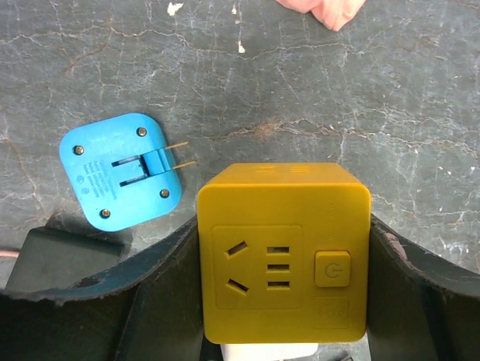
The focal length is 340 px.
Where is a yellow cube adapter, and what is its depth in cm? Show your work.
Position in the image: (285, 212)
Endpoints: (200, 253), (367, 253)
Size in the image = 367 − 200 = 167 px
Physical size ≈ 5.7 cm
Distance = focal length × physical size / size in the image = 340 × 5.7 / 167 = 11.6 cm
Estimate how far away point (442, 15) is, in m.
0.271
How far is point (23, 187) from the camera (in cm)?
19.7
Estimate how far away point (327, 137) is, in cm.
25.3
